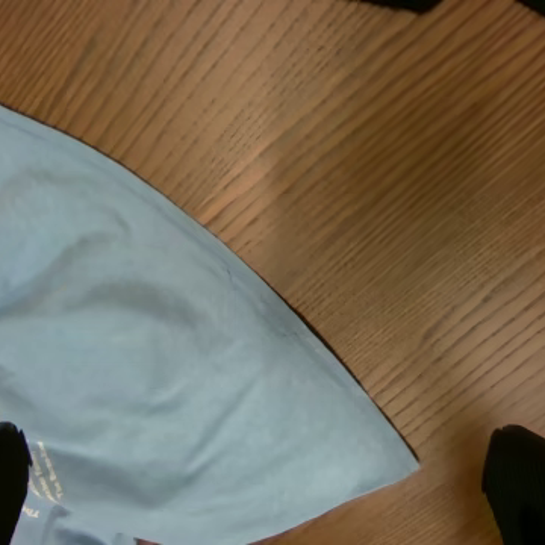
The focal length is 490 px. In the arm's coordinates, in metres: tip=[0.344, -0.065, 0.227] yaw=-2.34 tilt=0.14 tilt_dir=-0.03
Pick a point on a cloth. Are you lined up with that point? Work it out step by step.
Cloth: at (6, 289)
Spot straight below the gripper: (292, 208)
Error right in the image ≈ -0.209 m
Error up in the image ≈ -0.067 m
Image right, in the arm's axes = (cos(yaw), sin(yaw)) = (cos(-2.34), sin(-2.34)) = (-0.696, -0.718)
Image up, in the arm's axes = (-sin(yaw), cos(yaw)) = (0.718, -0.696)
Move = error right × image right + error up × image up = -0.209 × (-0.696, -0.718) + (-0.067) × (0.718, -0.696) = (0.097, 0.197) m
Goal = tip + move = (0.344, -0.065) + (0.097, 0.197) = (0.441, 0.132) m
Length of the move = √(0.097² + 0.197²) = 0.220 m
Lined up (within 0.02 m)? 0.220 ≥ 0.02, so no
